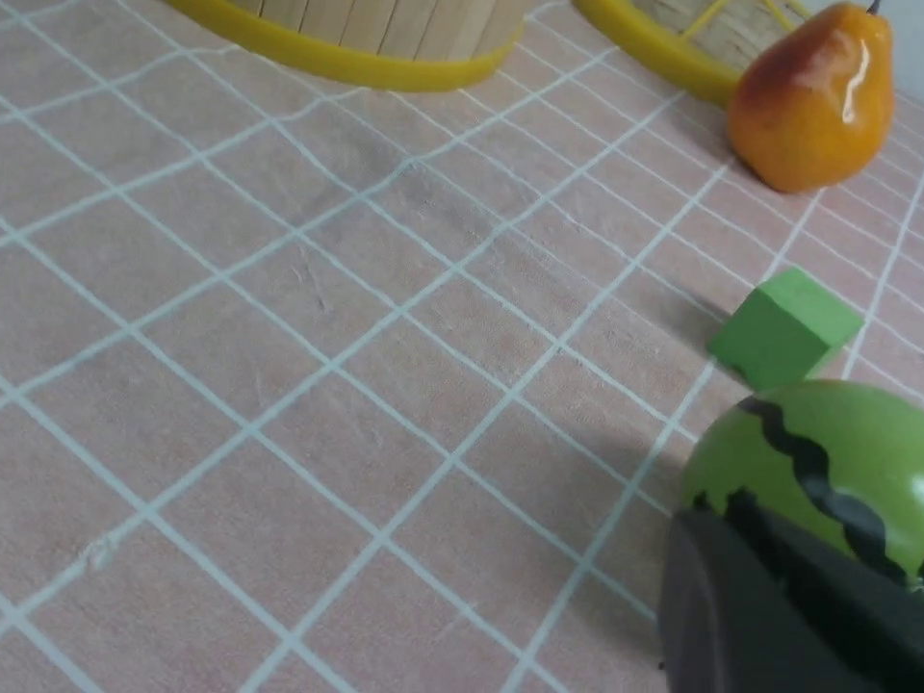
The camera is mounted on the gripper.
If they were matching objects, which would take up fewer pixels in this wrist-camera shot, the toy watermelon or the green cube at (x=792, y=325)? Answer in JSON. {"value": "the green cube"}
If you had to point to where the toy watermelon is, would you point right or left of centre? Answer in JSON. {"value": "right"}
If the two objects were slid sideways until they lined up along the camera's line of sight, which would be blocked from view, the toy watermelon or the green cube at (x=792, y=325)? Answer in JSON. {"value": "the green cube"}
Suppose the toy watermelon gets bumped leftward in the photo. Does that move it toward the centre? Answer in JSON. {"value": "yes"}
